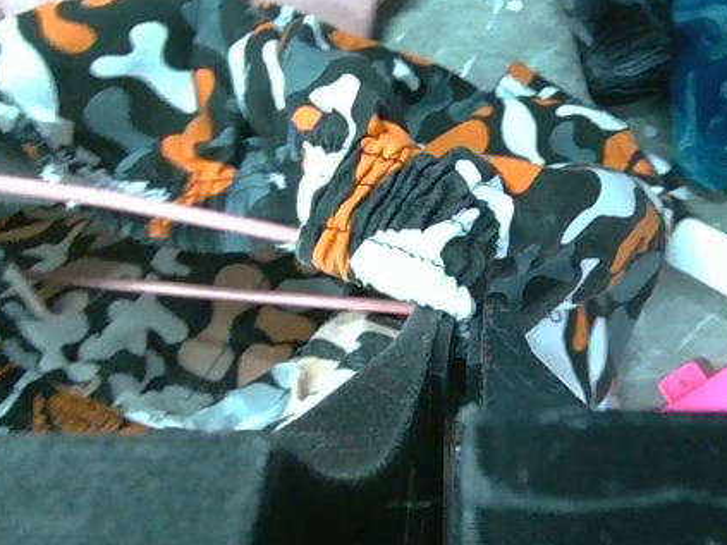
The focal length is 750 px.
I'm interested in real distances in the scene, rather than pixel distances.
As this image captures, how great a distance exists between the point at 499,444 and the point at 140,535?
0.051 ft

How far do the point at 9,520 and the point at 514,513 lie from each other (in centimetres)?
2.1

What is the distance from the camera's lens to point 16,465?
0.04 meters

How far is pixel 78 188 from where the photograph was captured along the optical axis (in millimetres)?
210

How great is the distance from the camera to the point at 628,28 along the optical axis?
14.53 inches

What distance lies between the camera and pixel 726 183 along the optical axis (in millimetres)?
374

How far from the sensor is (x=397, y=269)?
144mm

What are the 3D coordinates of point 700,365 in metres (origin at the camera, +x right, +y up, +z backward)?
(0.188, -0.053, -0.397)

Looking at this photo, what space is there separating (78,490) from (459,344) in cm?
8.1

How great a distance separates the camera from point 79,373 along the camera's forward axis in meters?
0.26

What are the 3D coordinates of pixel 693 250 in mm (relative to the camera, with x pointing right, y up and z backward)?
(171, 11, -364)

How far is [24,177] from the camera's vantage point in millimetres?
217

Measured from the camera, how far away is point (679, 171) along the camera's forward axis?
397 millimetres

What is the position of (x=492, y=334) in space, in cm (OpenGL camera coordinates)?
(1.9, -0.9, -11.1)

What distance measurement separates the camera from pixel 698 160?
37.2cm

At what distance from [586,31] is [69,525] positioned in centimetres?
41.3

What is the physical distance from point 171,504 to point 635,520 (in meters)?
0.02
